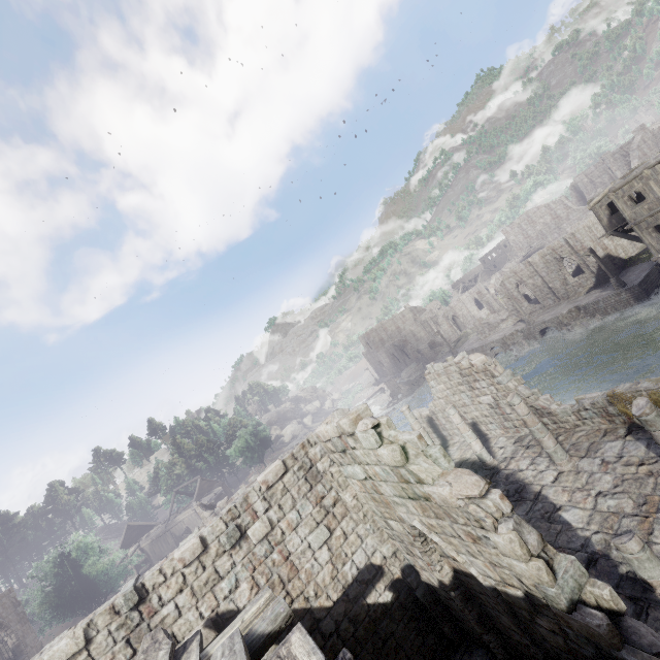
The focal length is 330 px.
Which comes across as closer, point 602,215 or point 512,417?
point 512,417

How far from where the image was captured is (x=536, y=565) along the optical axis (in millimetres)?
5039

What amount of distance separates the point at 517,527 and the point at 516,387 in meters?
11.9

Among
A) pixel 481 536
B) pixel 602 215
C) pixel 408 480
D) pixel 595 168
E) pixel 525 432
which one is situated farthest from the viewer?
pixel 595 168

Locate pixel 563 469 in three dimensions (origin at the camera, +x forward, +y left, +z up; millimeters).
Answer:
(12469, -8826, -5280)

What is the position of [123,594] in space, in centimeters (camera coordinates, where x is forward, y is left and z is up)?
(721, 452, -578)

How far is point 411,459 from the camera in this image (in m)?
6.67

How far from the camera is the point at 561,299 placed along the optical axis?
1601 inches

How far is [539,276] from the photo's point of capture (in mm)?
41688

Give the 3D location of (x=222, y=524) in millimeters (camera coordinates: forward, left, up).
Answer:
(8383, 2738, -4938)

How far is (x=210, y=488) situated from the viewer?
50781 mm

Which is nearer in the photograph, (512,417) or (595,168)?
(512,417)

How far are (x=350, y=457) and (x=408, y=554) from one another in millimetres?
3171

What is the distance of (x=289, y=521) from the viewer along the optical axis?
354 inches

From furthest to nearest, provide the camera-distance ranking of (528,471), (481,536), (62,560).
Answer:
(62,560) > (528,471) > (481,536)

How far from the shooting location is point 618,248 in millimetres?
37312

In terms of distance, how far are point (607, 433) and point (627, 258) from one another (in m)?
35.2

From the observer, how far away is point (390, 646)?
28.5 ft

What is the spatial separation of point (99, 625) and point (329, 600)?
5.19 m

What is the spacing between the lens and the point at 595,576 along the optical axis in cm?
841

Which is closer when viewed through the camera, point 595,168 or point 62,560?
point 62,560

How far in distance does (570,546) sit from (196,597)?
10.3 m

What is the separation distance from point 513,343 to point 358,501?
40358 mm
